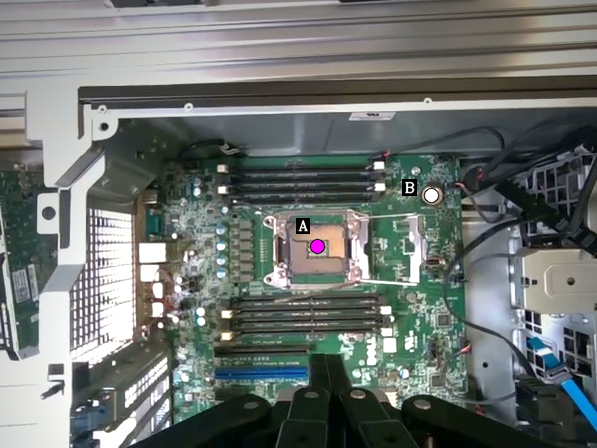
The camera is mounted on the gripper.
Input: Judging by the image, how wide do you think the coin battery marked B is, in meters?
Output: 0.024 m
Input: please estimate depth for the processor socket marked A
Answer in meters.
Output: 0.357 m
